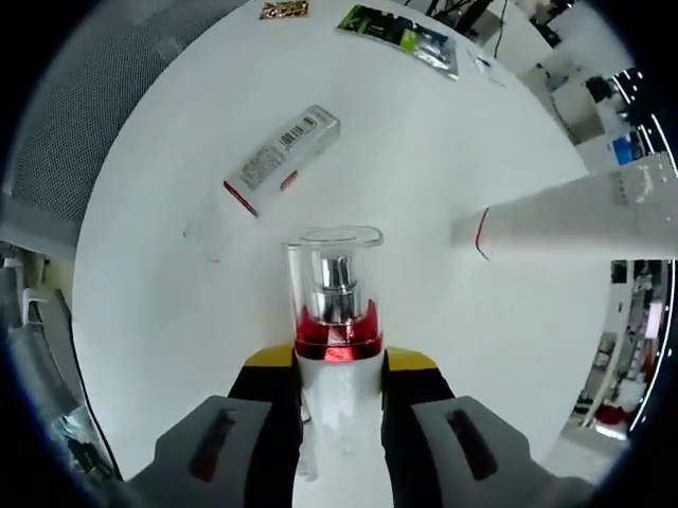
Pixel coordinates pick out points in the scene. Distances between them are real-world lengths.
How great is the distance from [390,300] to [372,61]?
0.779ft

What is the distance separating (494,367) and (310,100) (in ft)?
1.078

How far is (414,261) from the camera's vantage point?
0.169 m

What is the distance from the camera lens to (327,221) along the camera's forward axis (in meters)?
0.159

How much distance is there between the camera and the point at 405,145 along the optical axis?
6.81 inches

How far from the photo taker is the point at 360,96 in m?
0.169

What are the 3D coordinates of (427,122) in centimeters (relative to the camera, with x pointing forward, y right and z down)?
(17.9, 8.3, -12.3)

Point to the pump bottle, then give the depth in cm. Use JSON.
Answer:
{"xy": [337, 340], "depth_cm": 8.6}

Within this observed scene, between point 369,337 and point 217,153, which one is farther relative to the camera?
point 217,153

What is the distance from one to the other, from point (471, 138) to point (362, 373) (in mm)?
240

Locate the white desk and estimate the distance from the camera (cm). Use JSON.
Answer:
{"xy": [510, 349], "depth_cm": 18.7}

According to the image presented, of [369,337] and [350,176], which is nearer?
[369,337]

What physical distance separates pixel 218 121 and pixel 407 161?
165mm

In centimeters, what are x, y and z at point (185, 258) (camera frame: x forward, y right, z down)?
(13.9, -11.7, 0.7)

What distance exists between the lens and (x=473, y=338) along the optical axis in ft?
0.580

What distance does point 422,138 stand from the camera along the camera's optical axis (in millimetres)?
177

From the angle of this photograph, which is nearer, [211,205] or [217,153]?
[211,205]

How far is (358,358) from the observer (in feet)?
0.285

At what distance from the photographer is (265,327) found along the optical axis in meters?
0.147
